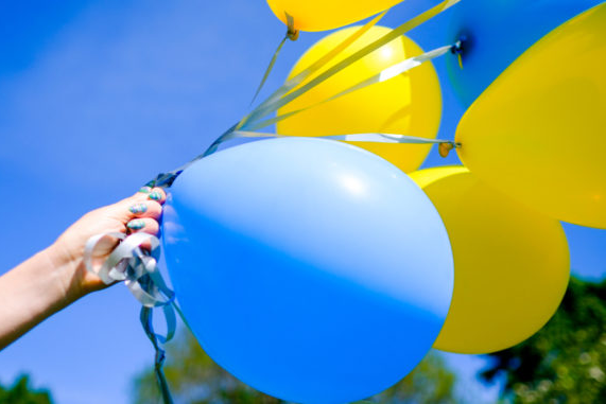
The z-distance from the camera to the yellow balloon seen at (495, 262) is 31 inches.
